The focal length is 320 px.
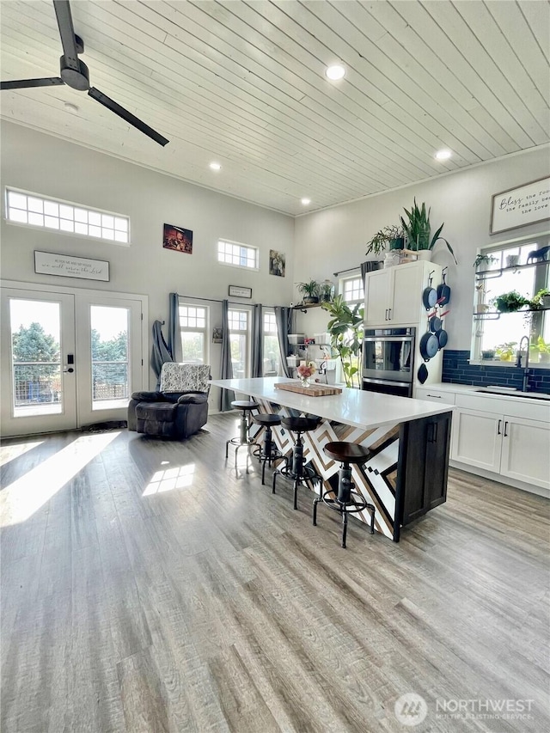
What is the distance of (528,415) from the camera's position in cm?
307

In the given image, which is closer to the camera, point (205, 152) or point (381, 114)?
point (381, 114)

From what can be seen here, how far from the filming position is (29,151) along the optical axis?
173 inches

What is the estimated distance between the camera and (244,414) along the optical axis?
4.02 m

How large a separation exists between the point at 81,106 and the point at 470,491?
237 inches

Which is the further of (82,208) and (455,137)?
(82,208)

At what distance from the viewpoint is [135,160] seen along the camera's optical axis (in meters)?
5.05

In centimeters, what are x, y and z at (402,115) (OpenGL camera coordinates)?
(139, 274, -349)

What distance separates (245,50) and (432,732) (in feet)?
14.7

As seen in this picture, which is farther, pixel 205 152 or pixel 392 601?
pixel 205 152

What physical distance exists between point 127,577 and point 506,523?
2.86 metres

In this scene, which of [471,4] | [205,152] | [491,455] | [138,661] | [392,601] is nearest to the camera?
[138,661]

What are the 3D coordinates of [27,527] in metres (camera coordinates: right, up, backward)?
(-1.86, -1.21, -2.41)

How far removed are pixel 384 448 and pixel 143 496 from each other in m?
2.17

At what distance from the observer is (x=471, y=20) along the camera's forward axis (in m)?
2.42

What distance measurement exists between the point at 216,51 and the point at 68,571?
417 centimetres

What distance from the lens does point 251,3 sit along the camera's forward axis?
7.79 feet

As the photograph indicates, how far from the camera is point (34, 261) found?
4.52 meters

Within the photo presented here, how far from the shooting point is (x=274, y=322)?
23.2 ft

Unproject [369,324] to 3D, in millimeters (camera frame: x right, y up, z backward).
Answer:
(1433, 636, -4828)

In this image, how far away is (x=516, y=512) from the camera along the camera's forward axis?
9.16 feet

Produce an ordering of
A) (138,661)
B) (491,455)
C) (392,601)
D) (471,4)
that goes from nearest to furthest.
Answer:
1. (138,661)
2. (392,601)
3. (471,4)
4. (491,455)

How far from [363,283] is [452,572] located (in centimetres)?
428
